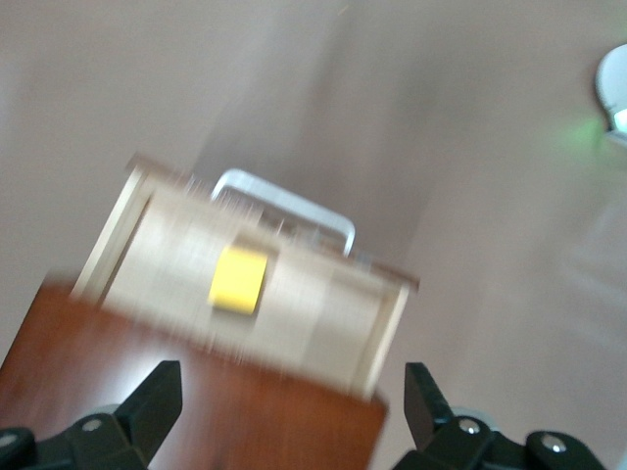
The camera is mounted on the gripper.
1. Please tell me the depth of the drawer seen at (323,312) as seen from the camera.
Maybe 47.9 cm.
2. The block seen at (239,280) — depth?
The block seen at (239,280) sits about 44.4 cm away.
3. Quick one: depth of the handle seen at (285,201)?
Somewhere near 58.1 cm.
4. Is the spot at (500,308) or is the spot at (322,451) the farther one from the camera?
The more distant is the spot at (500,308).
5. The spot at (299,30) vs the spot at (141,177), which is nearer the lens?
The spot at (141,177) sits closer.
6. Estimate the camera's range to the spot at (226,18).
That's 59.1 cm.
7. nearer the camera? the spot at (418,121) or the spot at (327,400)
It's the spot at (327,400).
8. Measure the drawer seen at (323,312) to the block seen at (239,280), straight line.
It comes to 11.4 cm.
